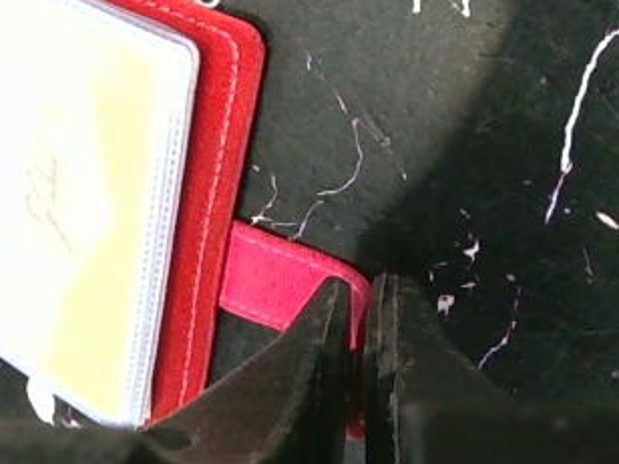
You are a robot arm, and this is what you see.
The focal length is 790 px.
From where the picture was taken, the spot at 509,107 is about 13.2 cm away.
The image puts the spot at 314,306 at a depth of 12.3 cm.
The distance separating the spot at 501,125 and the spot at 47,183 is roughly 9.4 cm.
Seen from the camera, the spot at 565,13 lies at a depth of 12.1 cm.
